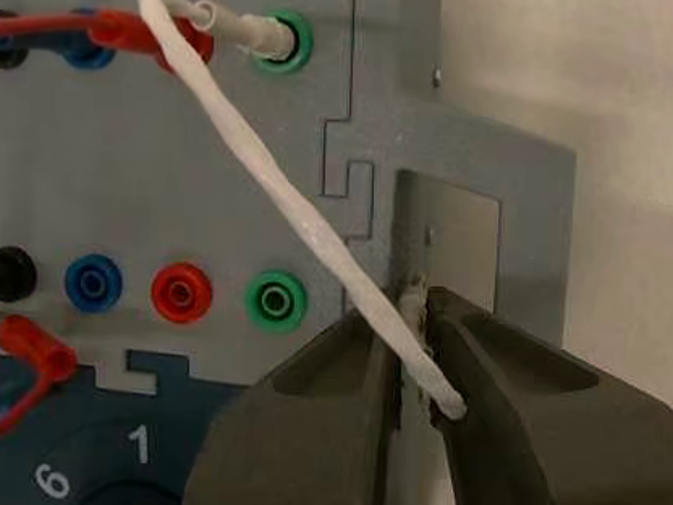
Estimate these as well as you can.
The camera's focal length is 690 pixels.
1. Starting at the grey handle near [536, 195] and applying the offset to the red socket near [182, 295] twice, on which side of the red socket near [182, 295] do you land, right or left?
left
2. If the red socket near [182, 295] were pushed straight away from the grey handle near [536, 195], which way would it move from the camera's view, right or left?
left
